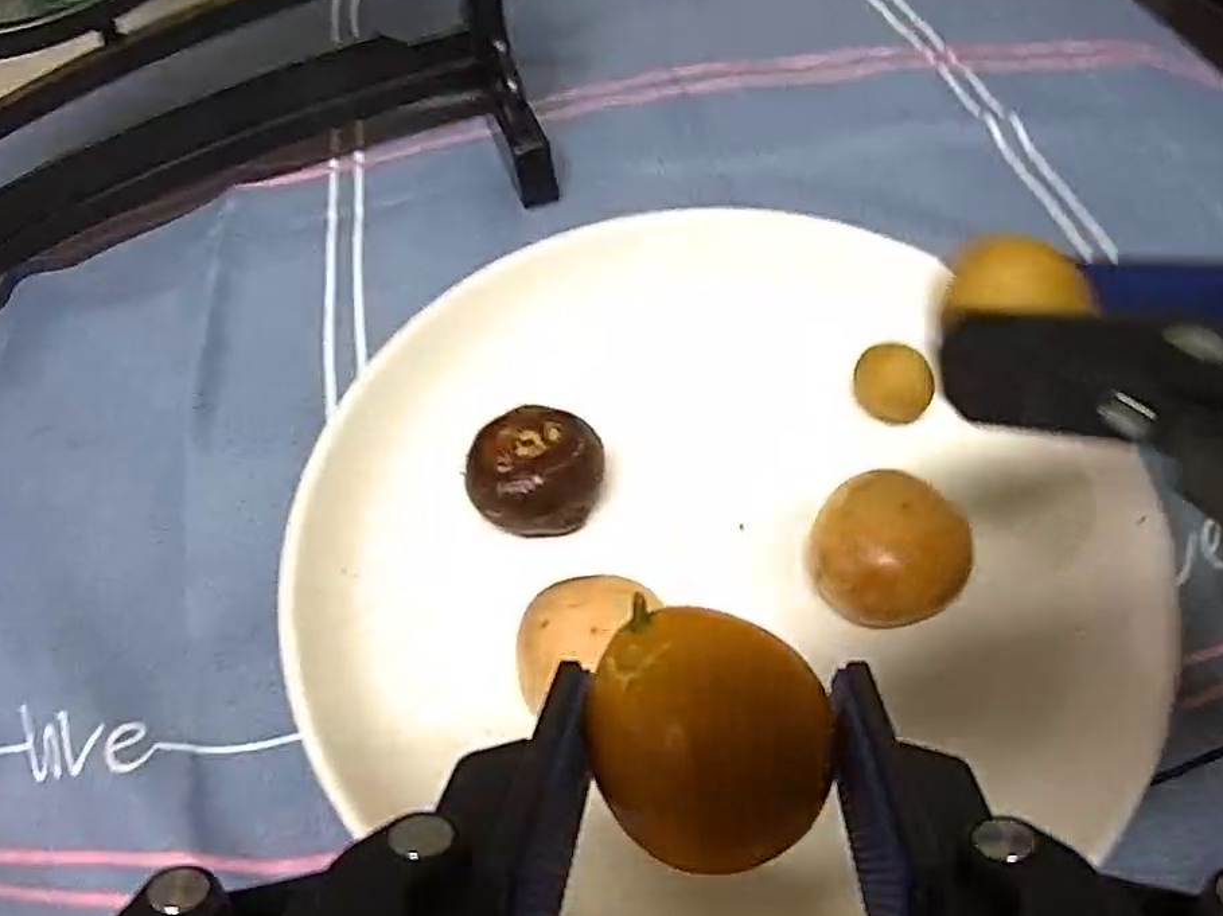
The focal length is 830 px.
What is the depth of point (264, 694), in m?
0.22
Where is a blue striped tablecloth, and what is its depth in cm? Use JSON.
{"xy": [76, 453], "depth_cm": 25.8}
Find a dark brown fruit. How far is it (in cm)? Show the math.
Location: (533, 470)
Opposite edges: (467, 456), (602, 487)
Size in the image = √((602 - 467)² + (487 - 456)²) = 139 px
True size ≈ 4.1 cm
Distance from the camera = focal length × true size / size in the image = 830 × 4.1 / 139 = 24.5 cm
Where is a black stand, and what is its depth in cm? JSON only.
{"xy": [221, 125], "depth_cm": 31.1}
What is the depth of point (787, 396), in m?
0.27
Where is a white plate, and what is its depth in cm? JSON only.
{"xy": [681, 292], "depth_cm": 28.3}
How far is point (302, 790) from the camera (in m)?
0.20
